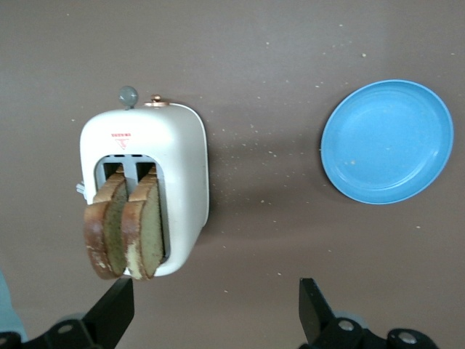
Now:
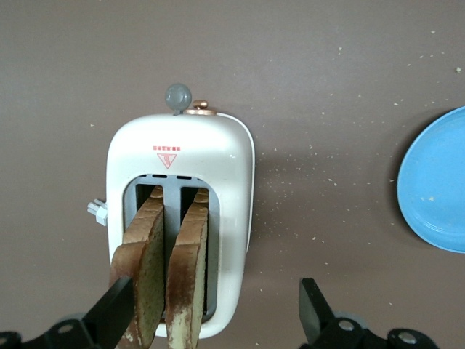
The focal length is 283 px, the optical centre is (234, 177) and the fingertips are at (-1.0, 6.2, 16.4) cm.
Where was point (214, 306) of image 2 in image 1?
[169, 249]
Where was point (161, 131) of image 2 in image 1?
[116, 123]
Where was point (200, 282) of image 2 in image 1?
[153, 229]
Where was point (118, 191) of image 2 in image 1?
[90, 169]
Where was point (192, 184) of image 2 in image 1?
[143, 160]
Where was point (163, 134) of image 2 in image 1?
[118, 125]
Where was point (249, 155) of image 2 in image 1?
[190, 136]
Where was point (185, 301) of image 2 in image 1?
[134, 236]
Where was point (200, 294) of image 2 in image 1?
[155, 239]
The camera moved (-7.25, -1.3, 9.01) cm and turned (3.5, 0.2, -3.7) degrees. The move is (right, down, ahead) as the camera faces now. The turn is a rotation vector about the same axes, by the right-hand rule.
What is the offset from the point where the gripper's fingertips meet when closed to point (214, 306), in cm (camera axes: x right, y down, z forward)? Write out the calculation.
Same point in image 1: (169, 249)
Lens distortion: small
Corrected for the turn = (169, 249) rotated by (-3.5, -0.2, 3.7) degrees = (162, 263)
Parallax in x = 162 - 214 = -52 px
Pixels from centre = 162 - 234 = -72 px
Depth = (focal length * move right - pixels from centre * move ahead) / parallax = (283 * (-7.25) - (-72) * 9.01) / (-52) = (-2051.75 - (-648.72)) / (-52) = -1403.03 / (-52) = 27.0 cm
Right of the camera = (x - centre x) * depth / focal length = (214 - 234) * 27.0 / 283 = -1.9 cm
Down from the camera = (y - centre y) * depth / focal length = (306 - 177) * 27.0 / 283 = 12.3 cm
Offset = (right, down, depth) - fingertips = (-1.9, 12.3, 27.0) - (-1.0, 6.2, 16.4) = (-0.9, 6.1, 10.6) cm
Between the fingers? no
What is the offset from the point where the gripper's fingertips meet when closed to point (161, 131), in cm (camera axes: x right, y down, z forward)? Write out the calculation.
Same point in image 1: (116, 123)
Lens distortion: small
Corrected for the turn = (116, 123) rotated by (-3.5, -0.2, 3.7) degrees = (119, 133)
Parallax in x = 119 - 161 = -42 px
Pixels from centre = 119 - 234 = -115 px
Depth = (focal length * move right - pixels from centre * move ahead) / parallax = (283 * (-7.25) - (-115) * 9.01) / (-42) = (-2051.75 - (-1036.15)) / (-42) = -1015.6 / (-42) = 24.2 cm
Right of the camera = (x - centre x) * depth / focal length = (161 - 234) * 24.2 / 283 = -6.2 cm
Down from the camera = (y - centre y) * depth / focal length = (131 - 177) * 24.2 / 283 = -3.9 cm
Offset = (right, down, depth) - fingertips = (-6.2, -3.9, 24.2) - (-1.0, 6.2, 16.4) = (-5.2, -10.1, 7.8) cm
Between the fingers? no
